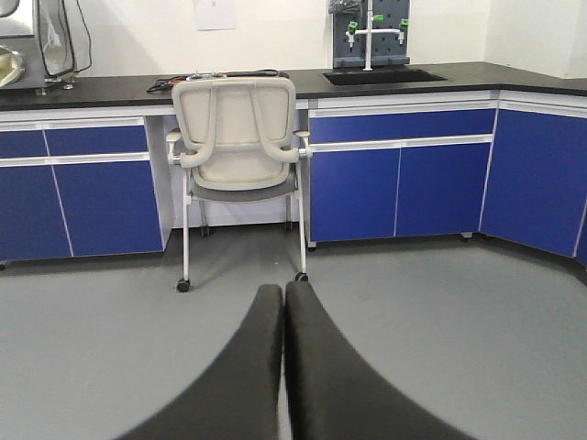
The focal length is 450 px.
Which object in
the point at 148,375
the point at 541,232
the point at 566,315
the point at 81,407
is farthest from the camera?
the point at 541,232

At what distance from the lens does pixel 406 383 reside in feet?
4.536

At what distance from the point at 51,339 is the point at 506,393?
148.9 centimetres

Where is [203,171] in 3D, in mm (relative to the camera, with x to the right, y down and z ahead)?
(-289, -107, 1689)

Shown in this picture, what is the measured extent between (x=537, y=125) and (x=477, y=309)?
29.40 inches

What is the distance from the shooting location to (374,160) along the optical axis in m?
1.948

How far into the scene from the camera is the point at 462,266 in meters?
1.910

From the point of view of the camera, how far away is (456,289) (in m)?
1.777

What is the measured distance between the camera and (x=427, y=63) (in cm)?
243.7

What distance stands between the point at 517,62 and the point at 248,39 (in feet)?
4.272

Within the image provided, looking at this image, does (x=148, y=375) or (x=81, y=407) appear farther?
(x=148, y=375)

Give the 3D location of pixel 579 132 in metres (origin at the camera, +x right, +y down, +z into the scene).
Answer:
(1.090, -0.249, 1.662)

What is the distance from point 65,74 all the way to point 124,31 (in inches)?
15.78

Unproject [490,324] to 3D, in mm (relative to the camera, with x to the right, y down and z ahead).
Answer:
(718, 423, 1561)

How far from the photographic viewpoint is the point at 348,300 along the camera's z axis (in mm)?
1791

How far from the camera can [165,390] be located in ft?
4.544

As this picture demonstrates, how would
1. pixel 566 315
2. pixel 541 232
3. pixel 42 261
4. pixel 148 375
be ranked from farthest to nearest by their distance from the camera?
pixel 42 261 → pixel 541 232 → pixel 566 315 → pixel 148 375

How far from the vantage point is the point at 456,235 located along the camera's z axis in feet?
7.106

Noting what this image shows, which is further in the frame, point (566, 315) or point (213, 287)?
point (213, 287)

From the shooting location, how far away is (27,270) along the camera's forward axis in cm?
207.2

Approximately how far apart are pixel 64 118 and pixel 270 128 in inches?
30.85

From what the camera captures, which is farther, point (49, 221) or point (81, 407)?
point (49, 221)

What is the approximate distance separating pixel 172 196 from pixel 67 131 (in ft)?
2.027
